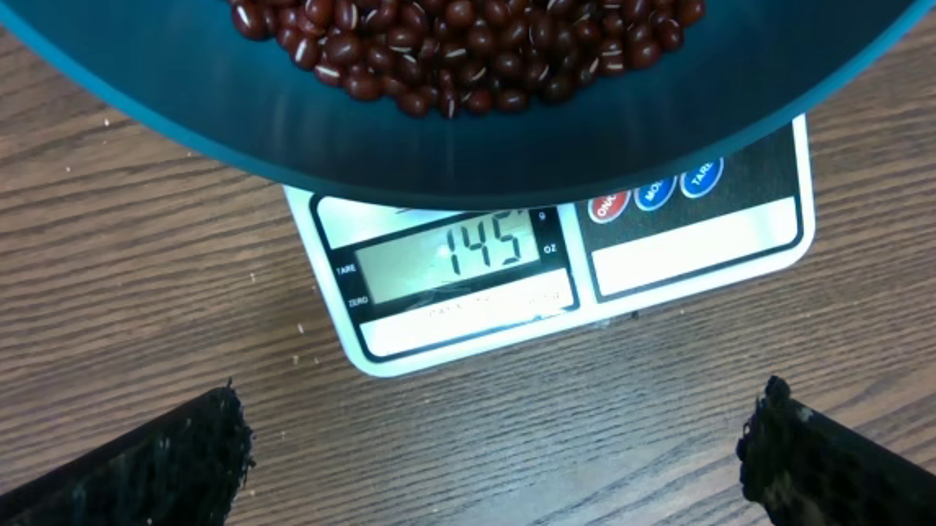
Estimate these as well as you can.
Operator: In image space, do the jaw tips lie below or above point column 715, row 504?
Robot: above
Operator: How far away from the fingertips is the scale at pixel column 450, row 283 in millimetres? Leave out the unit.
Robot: 71
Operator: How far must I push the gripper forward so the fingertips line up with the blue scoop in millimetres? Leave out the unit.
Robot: 18
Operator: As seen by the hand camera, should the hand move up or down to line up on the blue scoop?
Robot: up
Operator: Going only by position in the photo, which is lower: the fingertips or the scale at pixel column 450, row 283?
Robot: the fingertips
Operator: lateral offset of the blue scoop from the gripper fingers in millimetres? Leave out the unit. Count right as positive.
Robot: -62
